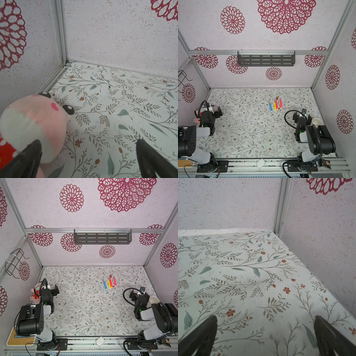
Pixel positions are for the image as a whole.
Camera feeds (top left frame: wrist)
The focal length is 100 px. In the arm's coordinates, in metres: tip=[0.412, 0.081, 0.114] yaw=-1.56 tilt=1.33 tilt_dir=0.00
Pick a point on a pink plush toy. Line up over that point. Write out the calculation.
Pink plush toy: pixel (29, 120)
Going straight down, the gripper lands at: (87, 175)
Error right in the picture ~ -0.083 m
Error up in the picture ~ 0.042 m
Picture right, in the arm's axes = (cos(yaw), sin(yaw)) = (cos(-1.56), sin(-1.56)) = (0.011, -1.000)
Picture up, in the arm's axes = (-sin(yaw), cos(yaw)) = (1.000, 0.011)
Move = error right * picture right + error up * picture up = -0.083 * (0.011, -1.000) + 0.042 * (1.000, 0.011) = (0.041, 0.083) m
New position = tip + move = (0.412, 0.081) + (0.041, 0.083) = (0.453, 0.164) m
Length of the move = sqrt(0.041**2 + 0.083**2) = 0.093 m
Already lined up (within 0.02 m)? 0.093 >= 0.02, so no
